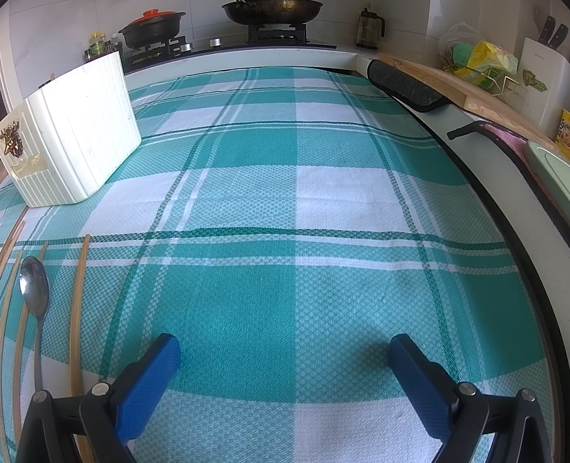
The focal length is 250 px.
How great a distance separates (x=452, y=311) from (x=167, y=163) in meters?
0.257

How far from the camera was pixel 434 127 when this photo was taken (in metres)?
0.249

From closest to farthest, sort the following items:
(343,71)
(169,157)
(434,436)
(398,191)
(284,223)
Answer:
(434,436)
(284,223)
(398,191)
(169,157)
(343,71)

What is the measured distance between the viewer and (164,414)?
0.080 m

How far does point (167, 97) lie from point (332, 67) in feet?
1.256

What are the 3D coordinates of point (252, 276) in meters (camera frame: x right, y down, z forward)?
(-0.017, 0.024, 0.132)

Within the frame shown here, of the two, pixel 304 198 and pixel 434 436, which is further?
pixel 304 198

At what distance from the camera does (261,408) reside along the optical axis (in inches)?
3.37

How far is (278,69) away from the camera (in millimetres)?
496

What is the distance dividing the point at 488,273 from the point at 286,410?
6.15 inches

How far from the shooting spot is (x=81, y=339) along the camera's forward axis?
0.100 m

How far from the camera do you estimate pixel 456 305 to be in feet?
0.381

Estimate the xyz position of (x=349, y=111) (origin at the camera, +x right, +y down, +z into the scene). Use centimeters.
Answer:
(8.5, -16.3, 30.4)

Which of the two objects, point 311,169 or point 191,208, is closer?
point 191,208

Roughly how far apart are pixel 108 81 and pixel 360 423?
32.8cm

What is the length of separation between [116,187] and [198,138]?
101 mm

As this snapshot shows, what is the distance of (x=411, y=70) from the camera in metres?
0.287

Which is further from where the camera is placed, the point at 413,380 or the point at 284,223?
the point at 284,223

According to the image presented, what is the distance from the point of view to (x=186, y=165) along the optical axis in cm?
21.3

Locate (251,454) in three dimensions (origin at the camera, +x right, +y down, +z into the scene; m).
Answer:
(-0.014, 0.089, 0.071)

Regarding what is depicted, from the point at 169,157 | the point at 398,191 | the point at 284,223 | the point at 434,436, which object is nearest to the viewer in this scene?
the point at 434,436

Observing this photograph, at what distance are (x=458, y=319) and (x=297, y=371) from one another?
0.094 metres

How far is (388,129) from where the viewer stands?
0.892ft
